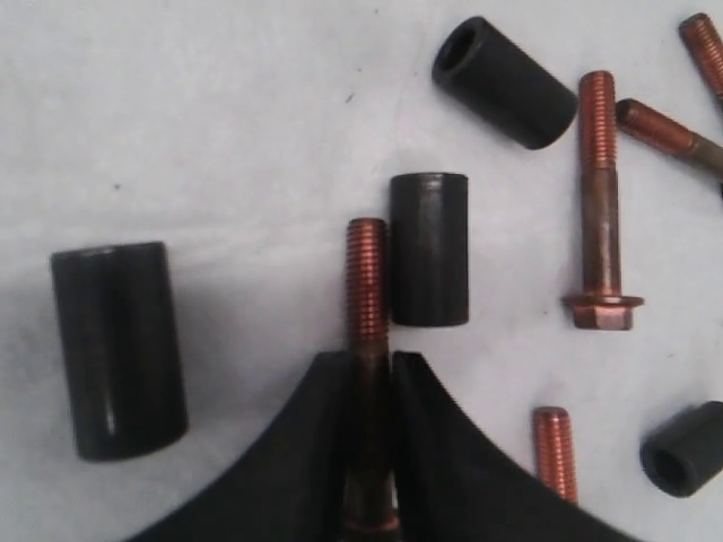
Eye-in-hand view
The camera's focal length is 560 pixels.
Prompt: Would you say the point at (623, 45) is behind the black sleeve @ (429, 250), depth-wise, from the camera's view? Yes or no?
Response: yes

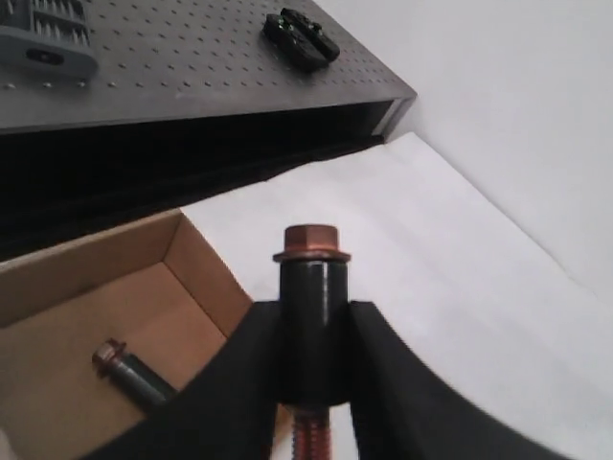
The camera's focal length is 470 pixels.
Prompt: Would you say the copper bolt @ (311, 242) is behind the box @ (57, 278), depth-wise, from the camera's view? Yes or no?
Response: no

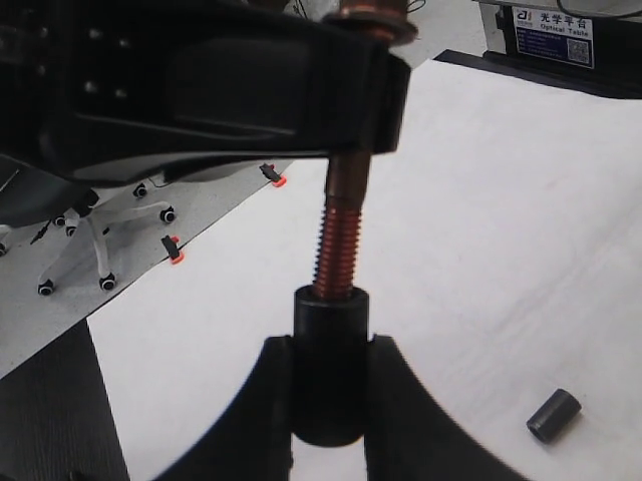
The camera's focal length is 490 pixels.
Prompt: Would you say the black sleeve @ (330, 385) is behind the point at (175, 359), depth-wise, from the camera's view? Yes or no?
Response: no

